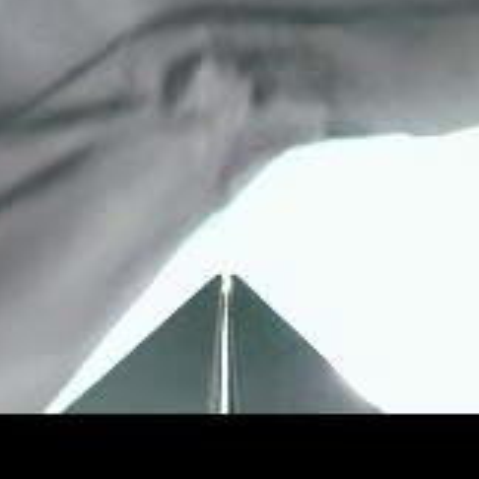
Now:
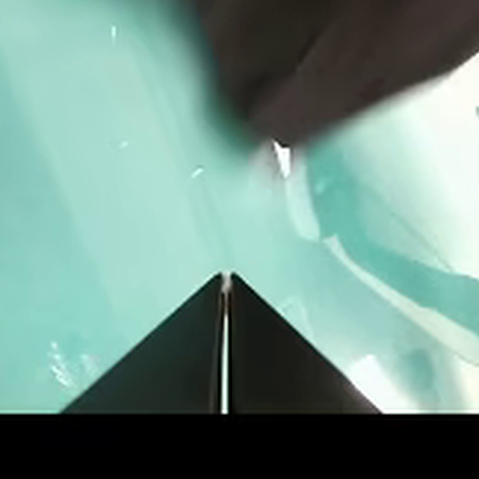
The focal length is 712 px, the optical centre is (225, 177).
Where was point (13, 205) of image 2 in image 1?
out of view
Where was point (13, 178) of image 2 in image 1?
out of view
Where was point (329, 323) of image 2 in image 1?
out of view
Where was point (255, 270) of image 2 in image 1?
out of view
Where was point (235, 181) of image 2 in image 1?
out of view
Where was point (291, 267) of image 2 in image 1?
out of view
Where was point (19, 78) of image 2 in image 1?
out of view
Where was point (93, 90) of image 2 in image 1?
out of view
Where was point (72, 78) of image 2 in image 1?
out of view
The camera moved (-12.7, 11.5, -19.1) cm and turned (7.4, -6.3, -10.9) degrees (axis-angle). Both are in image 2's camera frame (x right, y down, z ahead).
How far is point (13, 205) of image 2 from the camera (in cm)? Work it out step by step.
In image 1: out of view, so can't triangulate
Estimated depth ≈ 36.8 cm
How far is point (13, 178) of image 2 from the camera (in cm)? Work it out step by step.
In image 1: out of view, so can't triangulate
Estimated depth ≈ 36.7 cm
